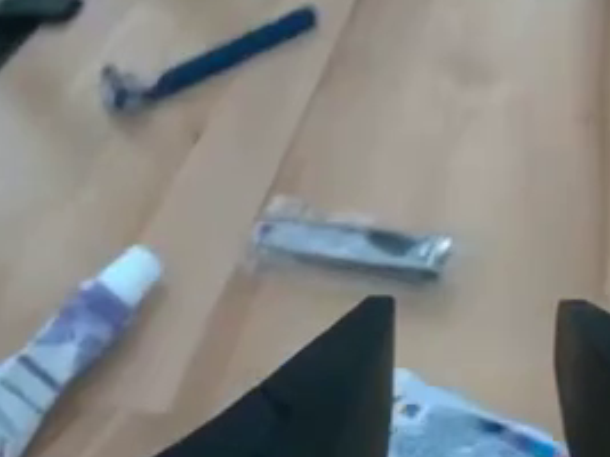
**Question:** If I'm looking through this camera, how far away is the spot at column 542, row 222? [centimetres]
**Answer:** 26.2 cm from the camera.

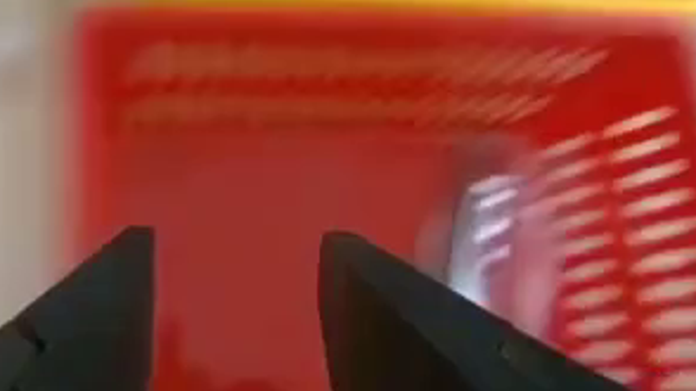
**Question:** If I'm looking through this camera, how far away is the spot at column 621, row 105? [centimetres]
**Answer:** 22.0 cm from the camera.

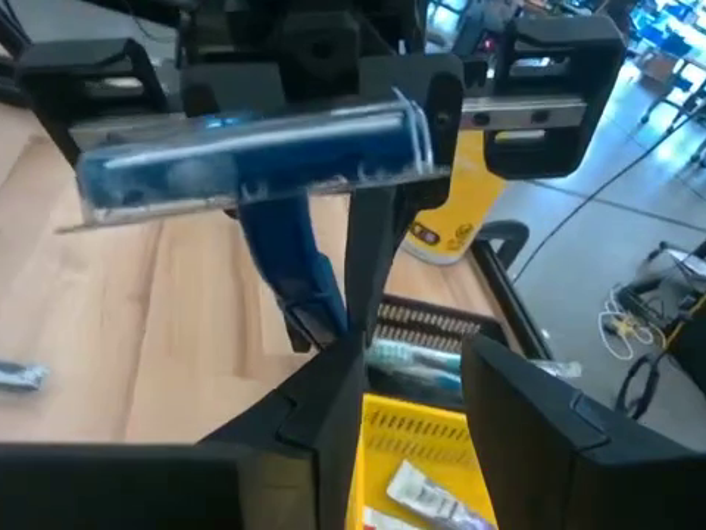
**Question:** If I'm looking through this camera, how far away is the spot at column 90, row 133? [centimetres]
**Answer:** 15.8 cm from the camera.

